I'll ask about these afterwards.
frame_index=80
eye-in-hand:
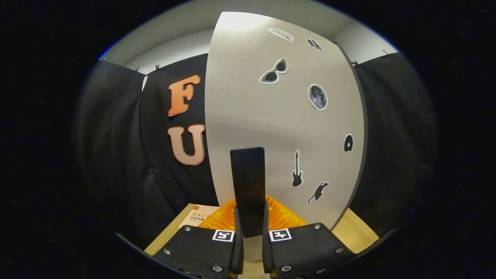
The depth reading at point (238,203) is 12.7 cm.
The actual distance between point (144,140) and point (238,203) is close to 103.8 cm.
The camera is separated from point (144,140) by 73.3 cm.
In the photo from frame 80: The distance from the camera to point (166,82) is 68.1 cm.
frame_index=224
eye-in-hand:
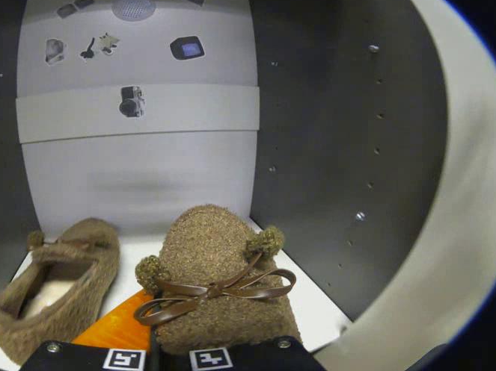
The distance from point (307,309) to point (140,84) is 36.2 cm.
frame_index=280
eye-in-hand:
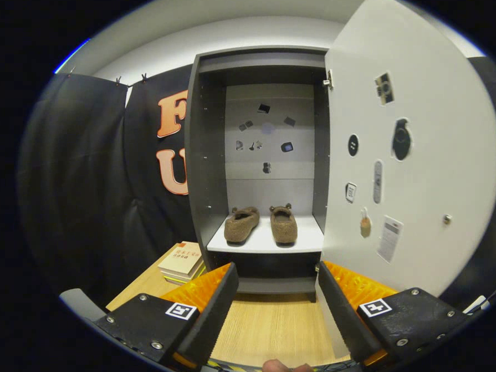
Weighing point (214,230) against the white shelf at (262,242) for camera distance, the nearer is the white shelf at (262,242).
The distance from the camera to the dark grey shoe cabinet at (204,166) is 51.3 cm.
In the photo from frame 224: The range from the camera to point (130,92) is 26.7 cm.
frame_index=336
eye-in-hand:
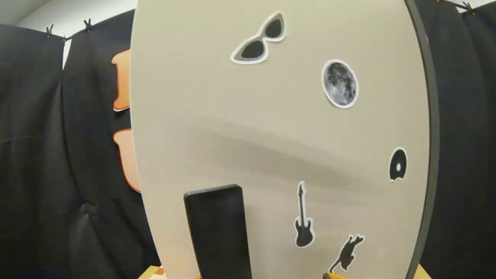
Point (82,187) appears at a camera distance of 88.6 cm.
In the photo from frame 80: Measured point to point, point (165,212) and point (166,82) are 121.1 cm apart.
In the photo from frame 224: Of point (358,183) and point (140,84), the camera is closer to point (358,183).
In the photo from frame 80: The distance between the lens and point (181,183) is 78.6 cm.
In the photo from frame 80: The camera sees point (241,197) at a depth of 12.8 cm.
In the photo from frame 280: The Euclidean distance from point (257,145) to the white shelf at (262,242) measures 40.8 cm.
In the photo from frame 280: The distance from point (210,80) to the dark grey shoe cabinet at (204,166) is 31.5 cm.
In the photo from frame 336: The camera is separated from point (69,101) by 88.9 cm.
